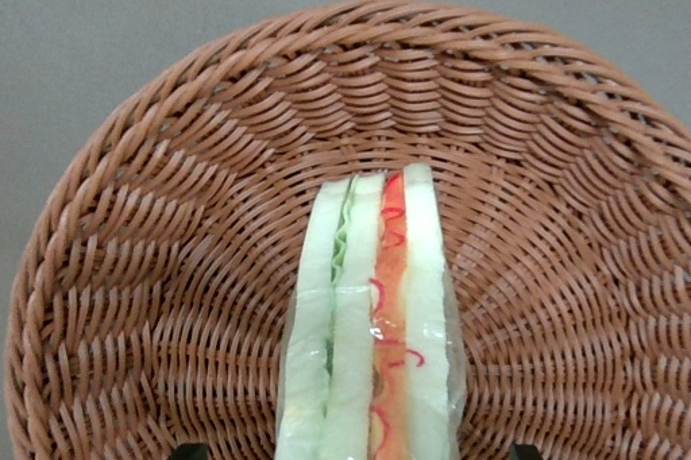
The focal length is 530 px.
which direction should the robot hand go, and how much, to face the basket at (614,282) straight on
right by 10.9 cm; up by 4.2 cm
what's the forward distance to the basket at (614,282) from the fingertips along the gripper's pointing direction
7.9 cm
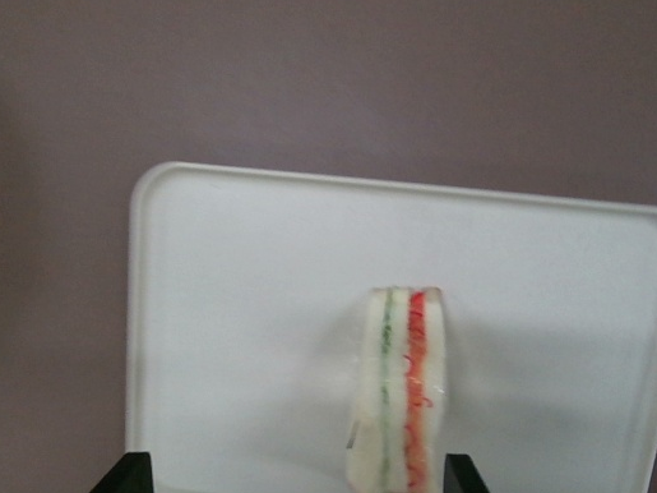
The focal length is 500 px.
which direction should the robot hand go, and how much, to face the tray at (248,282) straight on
left by 5.2 cm; up by 3.3 cm
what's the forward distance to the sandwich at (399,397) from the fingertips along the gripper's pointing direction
12.9 cm
